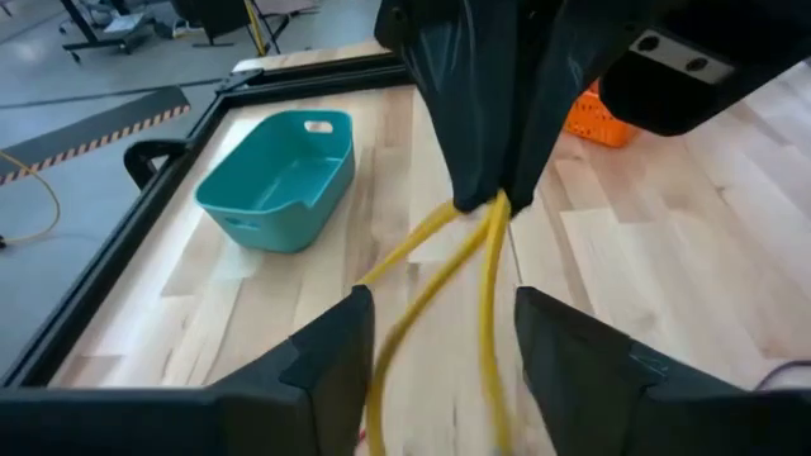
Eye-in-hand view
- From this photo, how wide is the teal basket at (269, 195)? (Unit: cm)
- approx. 16.3 cm
